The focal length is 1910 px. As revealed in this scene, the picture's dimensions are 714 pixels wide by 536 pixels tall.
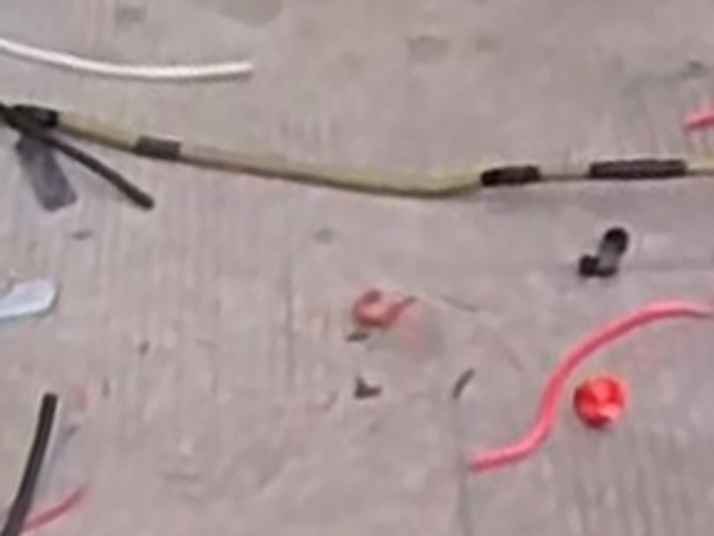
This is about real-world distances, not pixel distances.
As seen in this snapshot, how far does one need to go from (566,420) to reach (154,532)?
0.17 metres

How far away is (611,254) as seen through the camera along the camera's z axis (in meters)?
0.84

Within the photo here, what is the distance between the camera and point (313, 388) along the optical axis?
78.8 centimetres

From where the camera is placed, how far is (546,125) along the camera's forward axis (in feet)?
3.00

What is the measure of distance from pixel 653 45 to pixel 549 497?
11.33 inches

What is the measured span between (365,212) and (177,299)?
3.81 inches

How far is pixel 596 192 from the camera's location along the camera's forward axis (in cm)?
85.5

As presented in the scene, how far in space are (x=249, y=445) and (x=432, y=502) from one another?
77mm

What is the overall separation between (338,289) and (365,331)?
2.9 cm

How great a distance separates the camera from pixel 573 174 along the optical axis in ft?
2.83

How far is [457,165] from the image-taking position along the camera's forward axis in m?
0.88

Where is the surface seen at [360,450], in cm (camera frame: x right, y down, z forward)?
(0.1, 7.2, 76.5)

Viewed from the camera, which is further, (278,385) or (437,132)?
(437,132)

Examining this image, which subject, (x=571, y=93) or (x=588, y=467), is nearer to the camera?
(x=588, y=467)

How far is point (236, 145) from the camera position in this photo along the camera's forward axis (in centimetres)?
89.5

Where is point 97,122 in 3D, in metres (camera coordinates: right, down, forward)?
(-0.124, -0.070, 0.907)

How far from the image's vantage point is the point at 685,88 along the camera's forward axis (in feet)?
3.05

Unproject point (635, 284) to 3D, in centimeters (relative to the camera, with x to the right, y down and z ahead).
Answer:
(11.7, 0.7, 82.6)

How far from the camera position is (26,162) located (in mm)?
894

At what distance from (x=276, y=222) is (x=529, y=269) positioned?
11.3cm

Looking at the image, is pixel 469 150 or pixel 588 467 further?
pixel 469 150
